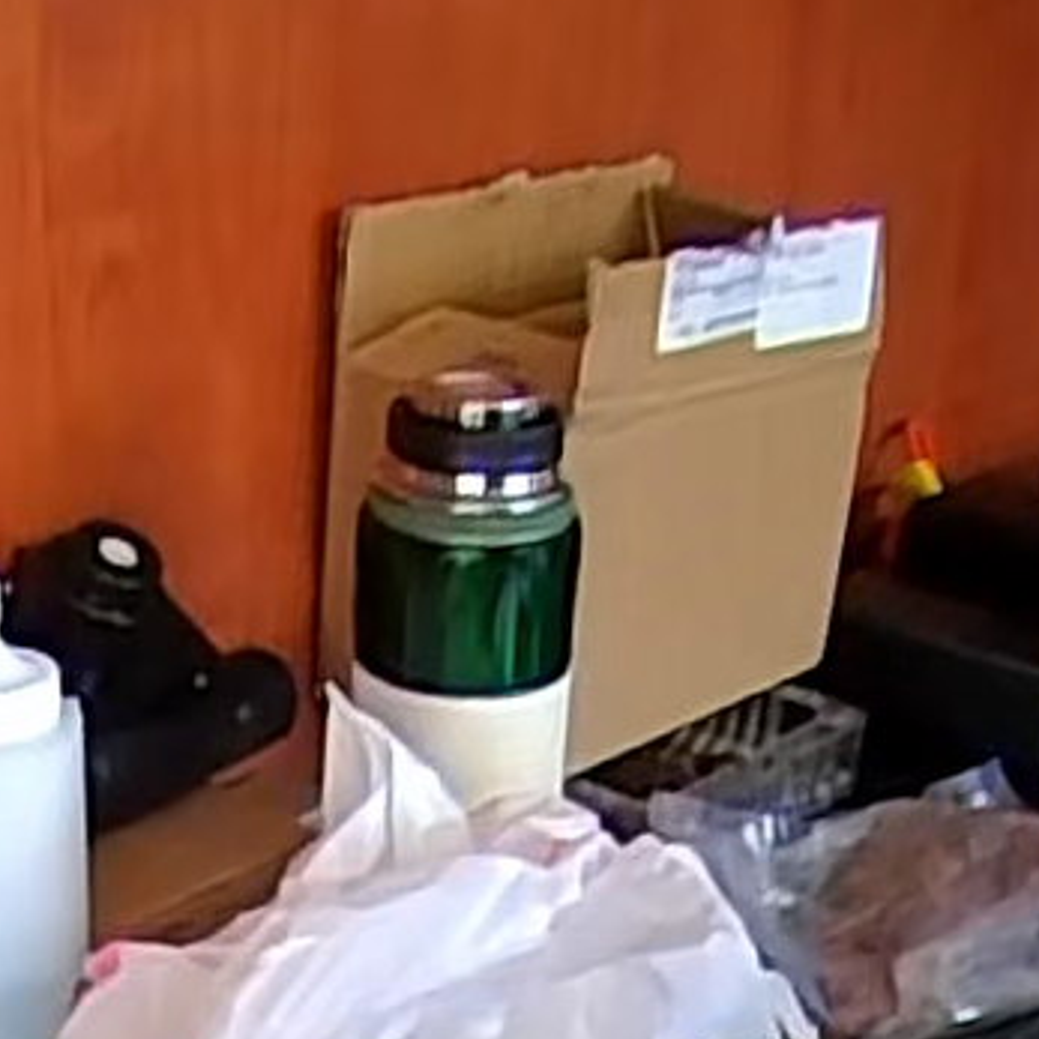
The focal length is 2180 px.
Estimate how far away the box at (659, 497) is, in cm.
81.1
